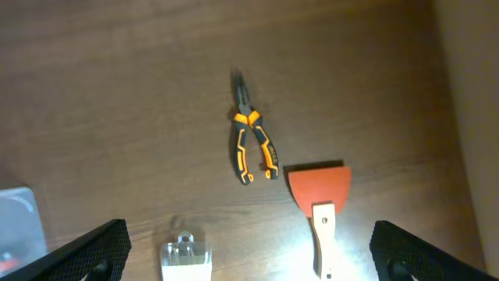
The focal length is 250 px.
**How far are the fingers' ends from the pliers? A rough figure will do. Answer in a sentence.**
That's about 28 centimeters.

